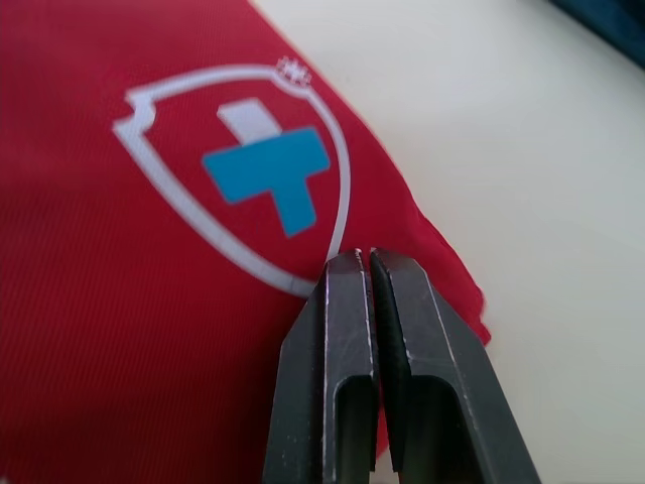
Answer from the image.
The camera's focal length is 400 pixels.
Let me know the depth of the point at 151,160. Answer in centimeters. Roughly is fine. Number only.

9

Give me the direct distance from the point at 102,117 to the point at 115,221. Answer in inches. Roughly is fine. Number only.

1

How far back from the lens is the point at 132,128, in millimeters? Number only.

90

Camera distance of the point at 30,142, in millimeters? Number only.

79

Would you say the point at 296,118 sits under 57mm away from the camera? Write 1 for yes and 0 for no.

0

